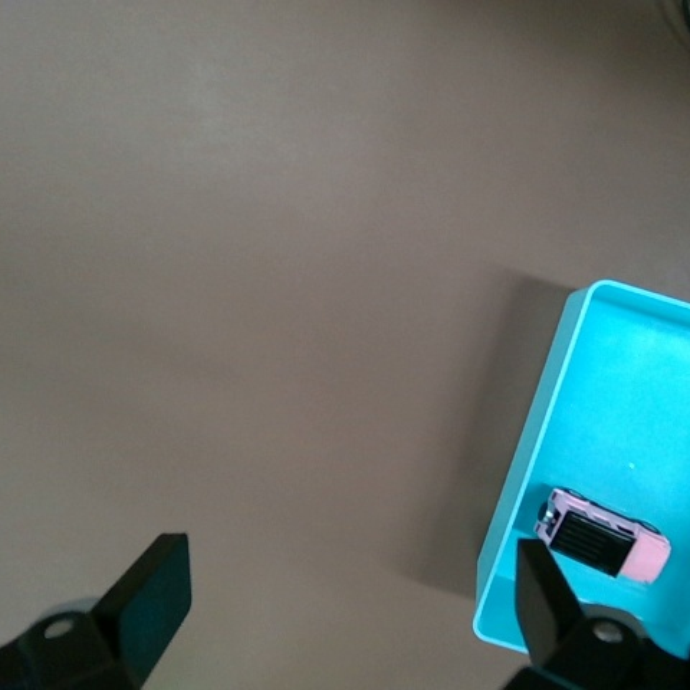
(1) Is the toy at (605, 538) positioned to the left or right of the gripper in this frame?
Solution: Right.
(2) How far forward is the bin at (535, 447), measured from the fingertips along where the gripper points? (in m) Round it.
Solution: 0.29 metres.
(3) What is the remaining forward travel for the fingers to reach the toy at (605, 538)? (in m) Round it.
Solution: 0.33 metres.
(4) Left/right offset of the bin at (535, 447) with respect to the end effector? (in m) Round it.
Solution: 0.13 metres right.
